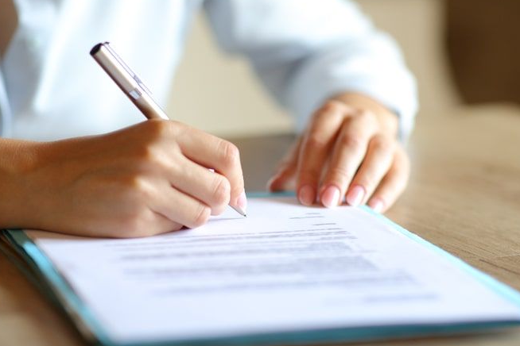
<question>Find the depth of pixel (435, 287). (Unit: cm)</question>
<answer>77.5 centimeters</answer>
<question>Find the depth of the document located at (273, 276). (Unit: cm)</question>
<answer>78.3 centimeters</answer>
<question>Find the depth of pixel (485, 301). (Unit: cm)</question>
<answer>75.9 centimeters</answer>
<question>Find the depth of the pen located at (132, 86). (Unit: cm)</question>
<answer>88.2 centimeters</answer>
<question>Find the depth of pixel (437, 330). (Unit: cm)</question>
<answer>73.5 centimeters</answer>
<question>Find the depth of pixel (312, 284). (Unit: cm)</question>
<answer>77.2 centimeters</answer>
